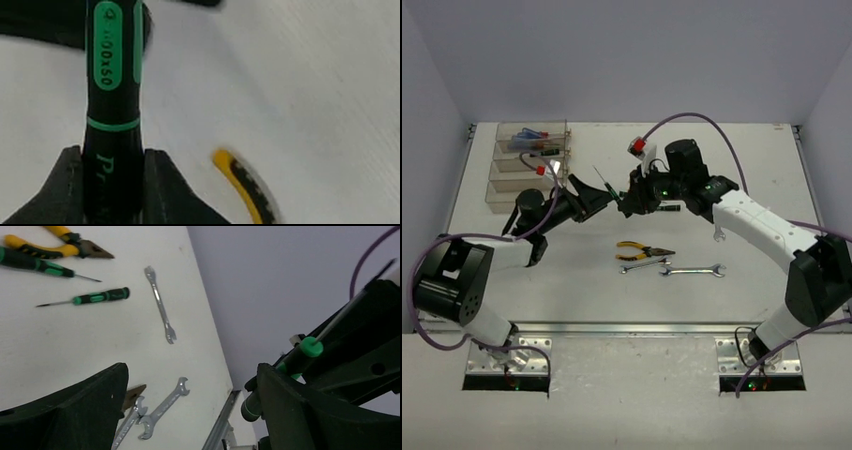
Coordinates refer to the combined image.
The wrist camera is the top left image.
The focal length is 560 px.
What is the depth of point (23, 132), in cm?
38.7
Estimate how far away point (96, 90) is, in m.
0.12
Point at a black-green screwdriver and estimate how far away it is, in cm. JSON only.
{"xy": [114, 37], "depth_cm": 11.9}
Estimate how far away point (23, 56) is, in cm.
39.9
